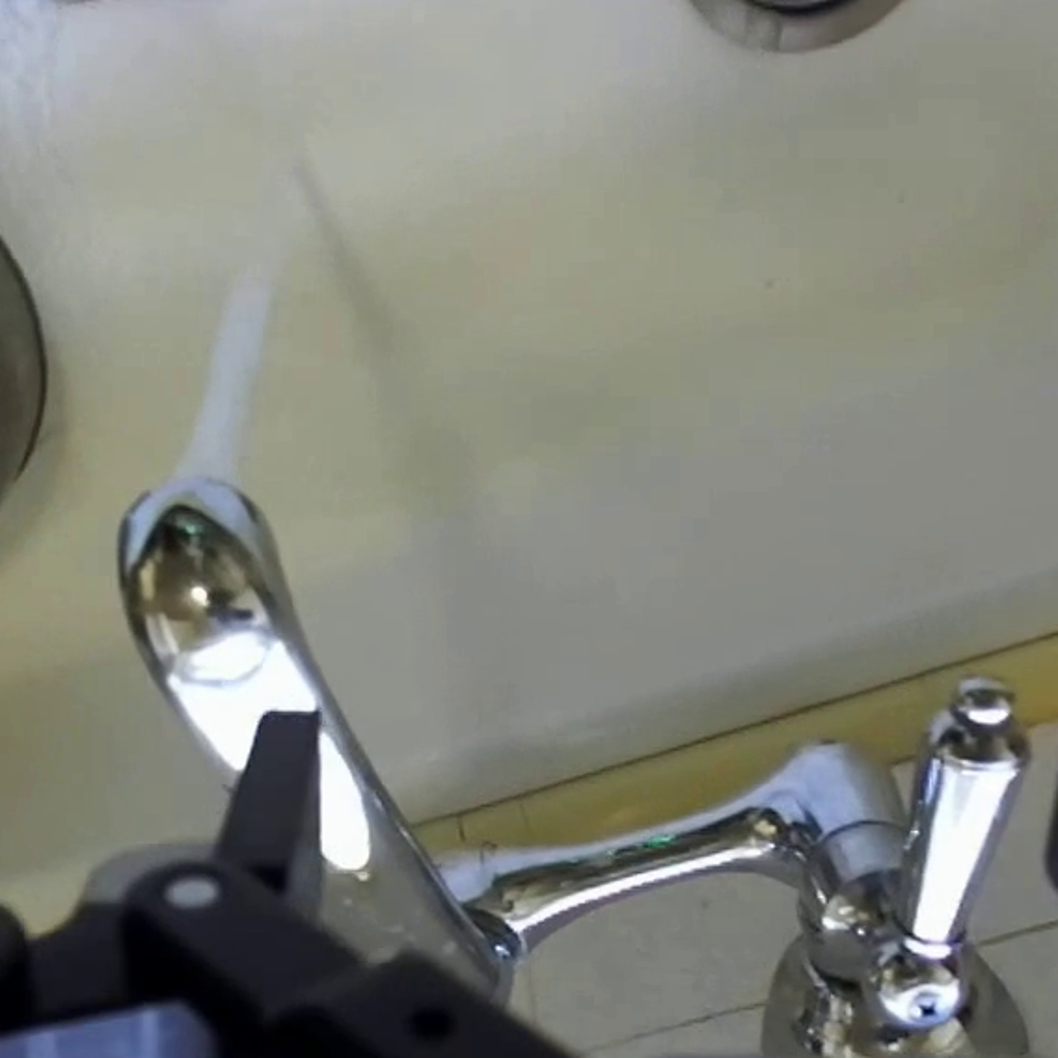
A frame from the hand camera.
Query: Is the handle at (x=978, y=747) small enough across to fit between gripper fingers set to 3 cm? Yes or no?
Result: Yes
Query: Which way does the handle need to move, left or right, to be horizontally centred in the photo?
Result: left
